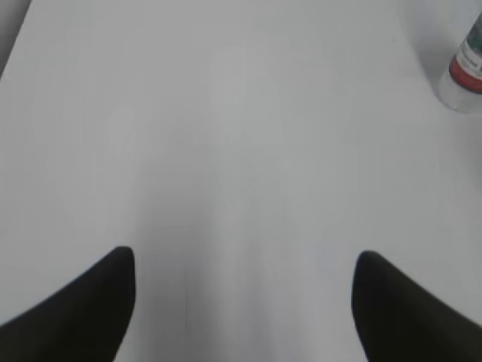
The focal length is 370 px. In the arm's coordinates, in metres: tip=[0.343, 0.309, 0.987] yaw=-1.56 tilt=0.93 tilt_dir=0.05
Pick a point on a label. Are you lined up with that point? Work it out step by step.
Label: pixel (465, 65)
Where the gripper would land if it went straight down: (259, 344)
Offset right in the picture ≈ 0.171 m
Offset up in the picture ≈ 0.196 m
Picture right, in the arm's axes = (cos(yaw), sin(yaw)) = (cos(-1.56), sin(-1.56)) = (0.011, -1.000)
Picture up, in the arm's axes = (-sin(yaw), cos(yaw)) = (1.000, 0.011)
Move = offset right * picture right + offset up * picture up = 0.171 * (0.011, -1.000) + 0.196 * (1.000, 0.011) = (0.198, -0.169) m
Goal = tip + move = (0.343, 0.309) + (0.198, -0.169) = (0.541, 0.140) m
Length of the move = sqrt(0.198^2 + (-0.169)^2) = 0.260 m
Lined up (within 0.02 m)? 0.260 >= 0.02, so no
